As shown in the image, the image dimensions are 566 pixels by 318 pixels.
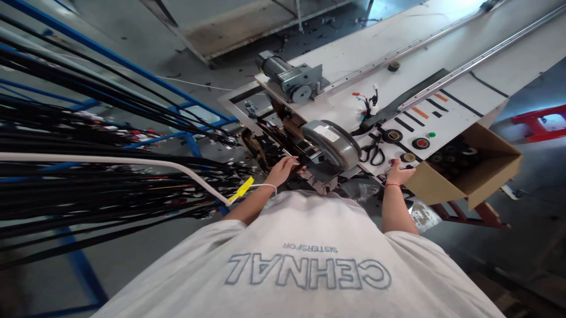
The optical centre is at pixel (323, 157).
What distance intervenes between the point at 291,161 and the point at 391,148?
0.390 m

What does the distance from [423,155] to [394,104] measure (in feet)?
0.989

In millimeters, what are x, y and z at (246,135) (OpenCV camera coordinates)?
(-559, -213, 1022)

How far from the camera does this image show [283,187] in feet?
1.817

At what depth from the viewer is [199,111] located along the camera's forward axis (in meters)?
1.366

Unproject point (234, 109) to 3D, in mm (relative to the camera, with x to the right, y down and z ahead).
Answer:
(-375, -266, 591)

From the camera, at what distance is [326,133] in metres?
0.342

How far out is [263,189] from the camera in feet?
1.228

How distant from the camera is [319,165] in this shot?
1.431 m

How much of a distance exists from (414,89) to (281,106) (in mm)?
602

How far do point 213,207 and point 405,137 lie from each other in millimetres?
1160

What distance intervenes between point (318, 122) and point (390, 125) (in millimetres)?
347

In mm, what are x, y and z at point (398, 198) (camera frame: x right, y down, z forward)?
(220, 160, 407)

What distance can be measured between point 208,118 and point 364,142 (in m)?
1.653

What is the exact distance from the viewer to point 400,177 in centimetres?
48.2

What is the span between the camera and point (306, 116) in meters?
0.562

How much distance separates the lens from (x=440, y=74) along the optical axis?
0.424 m

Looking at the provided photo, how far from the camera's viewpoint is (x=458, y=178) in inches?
33.58
